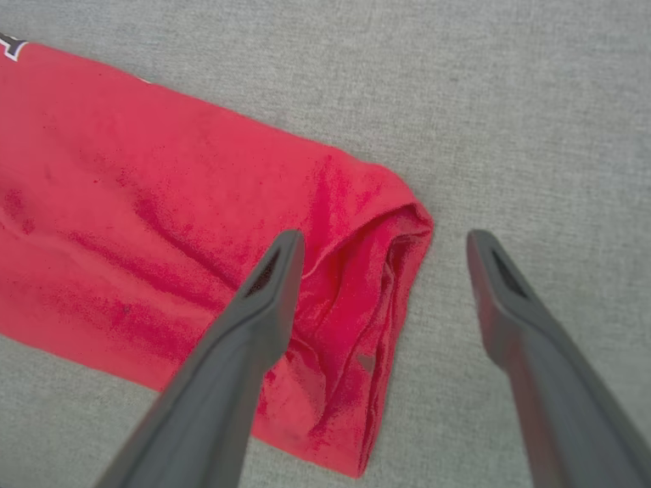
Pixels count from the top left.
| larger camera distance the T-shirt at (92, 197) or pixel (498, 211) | The T-shirt at (92, 197). |
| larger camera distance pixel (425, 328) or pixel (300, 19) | Pixel (300, 19). |
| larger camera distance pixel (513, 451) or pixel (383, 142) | Pixel (383, 142). |
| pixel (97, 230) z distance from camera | 8in. |
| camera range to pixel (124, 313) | 8in. |
